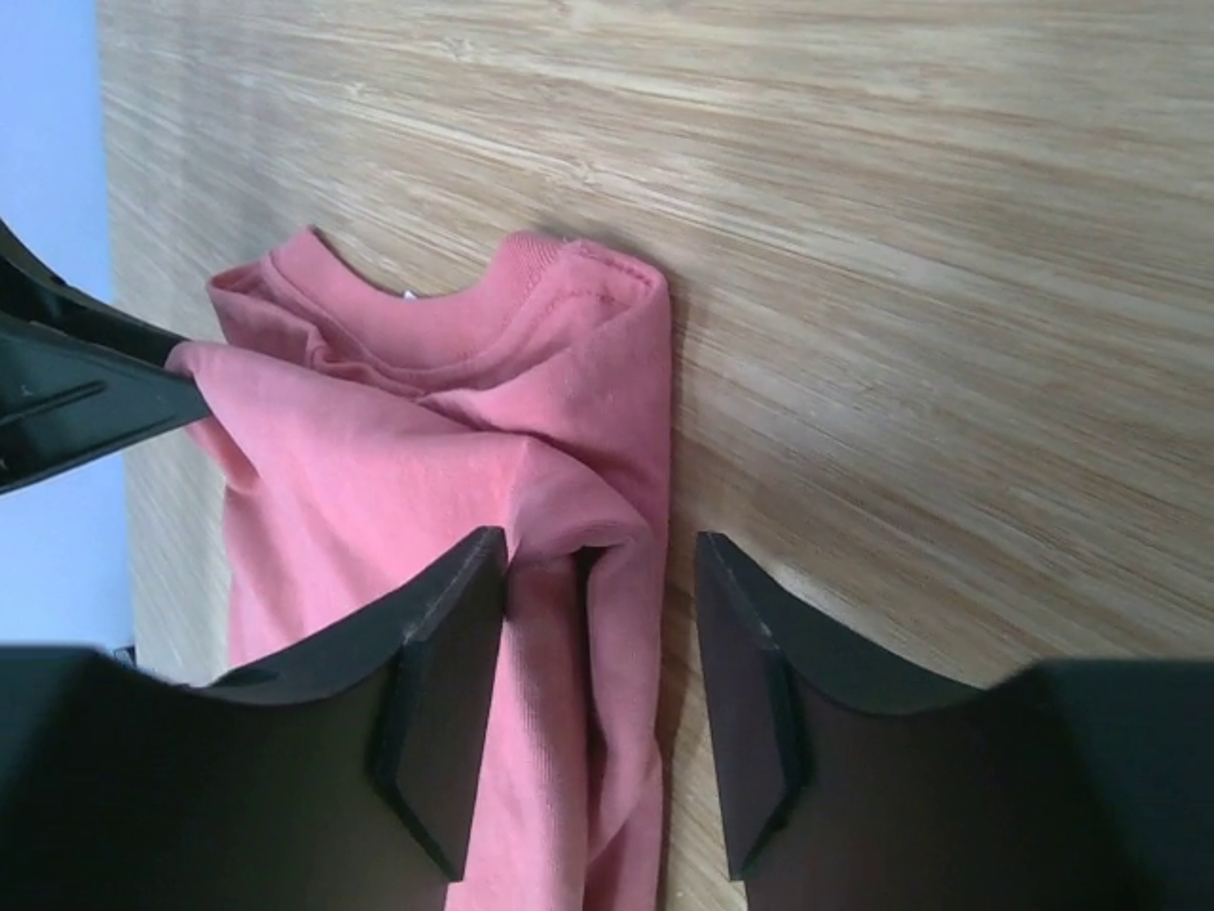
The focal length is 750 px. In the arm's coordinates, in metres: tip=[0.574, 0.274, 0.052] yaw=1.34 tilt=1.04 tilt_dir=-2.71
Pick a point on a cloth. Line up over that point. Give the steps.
Cloth: pixel (386, 426)
Going straight down, the gripper lands at: (605, 542)
Offset right in the image ≈ -0.077 m
Offset up in the image ≈ 0.019 m
Image right, in the arm's axes = (cos(yaw), sin(yaw)) = (cos(1.34), sin(1.34)) = (0.229, 0.973)
Image up, in the arm's axes = (-sin(yaw), cos(yaw)) = (-0.973, 0.229)
Move = offset right × image right + offset up × image up = -0.077 × (0.229, 0.973) + 0.019 × (-0.973, 0.229) = (-0.036, -0.071) m
Goal = tip + move = (0.574, 0.274) + (-0.036, -0.071) = (0.538, 0.203) m
Distance to move = √((-0.036)² + (-0.071)²) = 0.080 m
Lined up to begin with (within 0.02 m)? 0.080 ≥ 0.02, so no
